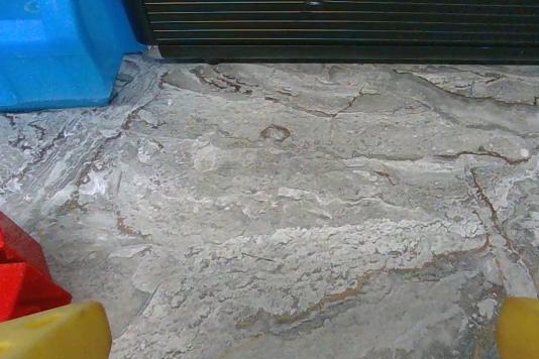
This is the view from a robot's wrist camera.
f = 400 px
- How far ahead of the fingertips, in the direction they point, is the red lego brick at (1,241) in cm? Just the number.
= 3.7
- sideways offset the red lego brick at (1,241) vs gripper
Answer in cm. Just the number. Count right as positive.
= -9.9
